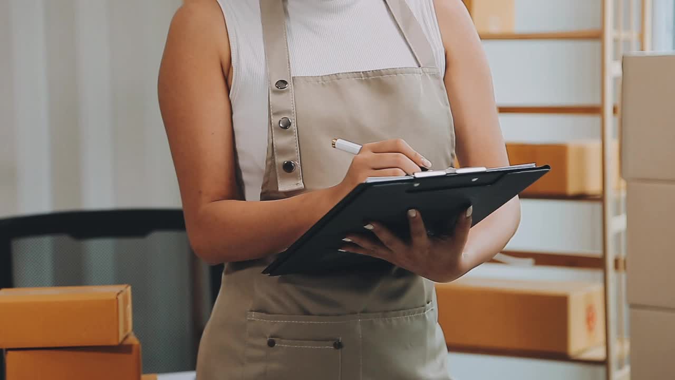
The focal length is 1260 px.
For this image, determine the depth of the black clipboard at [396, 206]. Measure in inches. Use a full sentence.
In camera coordinates, the black clipboard at [396, 206] has a depth of 51.7 inches.
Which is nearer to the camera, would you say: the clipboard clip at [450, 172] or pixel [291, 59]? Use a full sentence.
Between the clipboard clip at [450, 172] and pixel [291, 59], the lens is nearest to the clipboard clip at [450, 172].
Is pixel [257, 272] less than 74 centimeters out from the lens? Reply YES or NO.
NO
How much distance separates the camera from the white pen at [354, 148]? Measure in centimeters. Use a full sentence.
The white pen at [354, 148] is at a depth of 144.6 centimeters.
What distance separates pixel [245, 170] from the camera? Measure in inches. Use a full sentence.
In this image, the depth of pixel [245, 170] is roughly 60.6 inches.
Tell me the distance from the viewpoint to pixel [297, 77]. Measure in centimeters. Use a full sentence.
Along the camera's viewing axis, pixel [297, 77] is 154.3 centimeters out.
